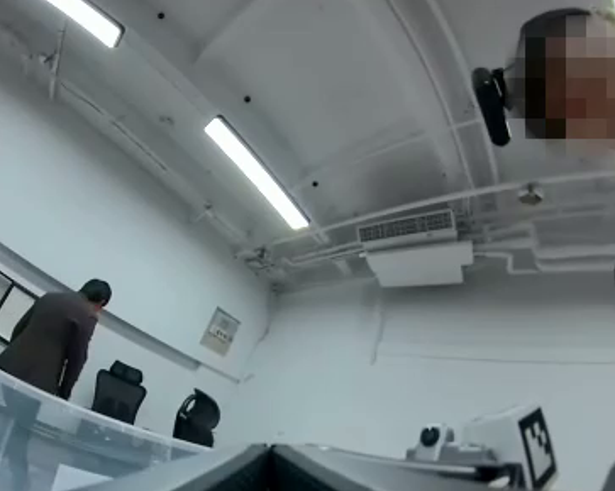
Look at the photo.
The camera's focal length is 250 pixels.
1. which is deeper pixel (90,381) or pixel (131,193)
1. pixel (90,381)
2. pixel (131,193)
2
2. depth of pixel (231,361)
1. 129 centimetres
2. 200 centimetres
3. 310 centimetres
3
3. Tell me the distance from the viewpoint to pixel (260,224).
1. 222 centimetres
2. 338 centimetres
2
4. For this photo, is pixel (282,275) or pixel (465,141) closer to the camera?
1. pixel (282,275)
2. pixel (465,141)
2
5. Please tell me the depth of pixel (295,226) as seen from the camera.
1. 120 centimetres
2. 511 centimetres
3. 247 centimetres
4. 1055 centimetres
3
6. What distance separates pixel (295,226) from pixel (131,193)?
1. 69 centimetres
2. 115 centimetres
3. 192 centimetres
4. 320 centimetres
3
